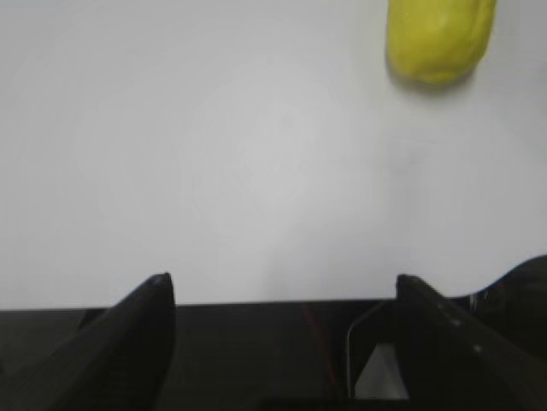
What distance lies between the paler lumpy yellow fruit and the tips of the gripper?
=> approx 7.1 in
